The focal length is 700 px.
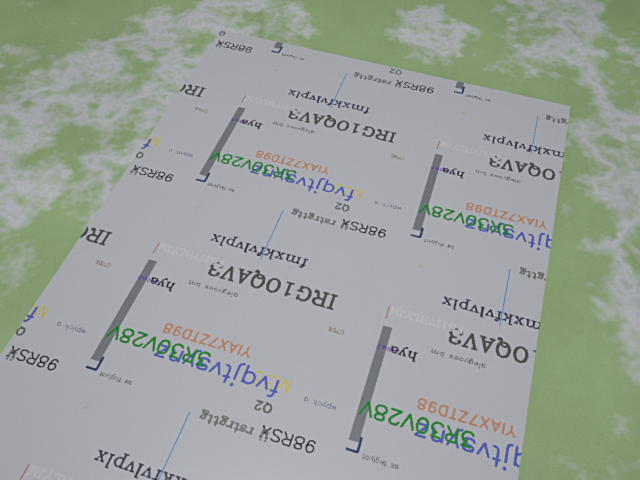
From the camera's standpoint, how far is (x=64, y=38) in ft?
1.377

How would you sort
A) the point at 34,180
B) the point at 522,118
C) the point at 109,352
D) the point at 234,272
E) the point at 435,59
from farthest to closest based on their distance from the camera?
1. the point at 435,59
2. the point at 522,118
3. the point at 34,180
4. the point at 234,272
5. the point at 109,352

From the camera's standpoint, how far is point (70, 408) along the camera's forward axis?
0.275 metres

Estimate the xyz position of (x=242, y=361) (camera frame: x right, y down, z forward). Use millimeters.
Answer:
(-32, 50, 290)

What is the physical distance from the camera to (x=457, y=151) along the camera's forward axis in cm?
37.0

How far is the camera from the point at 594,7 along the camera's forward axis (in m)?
0.456

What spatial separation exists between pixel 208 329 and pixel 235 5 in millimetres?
238

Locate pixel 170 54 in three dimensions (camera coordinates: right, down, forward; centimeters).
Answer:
(-8.8, -10.9, 41.3)

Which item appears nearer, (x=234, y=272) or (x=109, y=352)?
(x=109, y=352)

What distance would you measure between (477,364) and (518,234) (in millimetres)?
76

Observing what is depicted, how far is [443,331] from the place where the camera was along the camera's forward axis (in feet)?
0.989

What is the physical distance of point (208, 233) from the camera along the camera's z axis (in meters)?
0.331

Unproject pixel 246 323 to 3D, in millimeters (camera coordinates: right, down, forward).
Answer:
(-31, 36, 301)

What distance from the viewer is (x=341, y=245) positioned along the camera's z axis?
32.9 cm

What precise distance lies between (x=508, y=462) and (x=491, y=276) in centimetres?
8.7

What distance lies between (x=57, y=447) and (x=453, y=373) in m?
0.157

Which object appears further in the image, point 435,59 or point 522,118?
point 435,59

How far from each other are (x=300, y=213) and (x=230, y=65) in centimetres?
11.9

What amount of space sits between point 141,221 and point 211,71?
0.377 ft

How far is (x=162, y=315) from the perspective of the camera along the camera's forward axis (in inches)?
11.90

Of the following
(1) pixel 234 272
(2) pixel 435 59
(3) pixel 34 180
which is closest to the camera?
(1) pixel 234 272

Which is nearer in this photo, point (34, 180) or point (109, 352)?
point (109, 352)

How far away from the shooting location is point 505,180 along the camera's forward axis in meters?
0.358
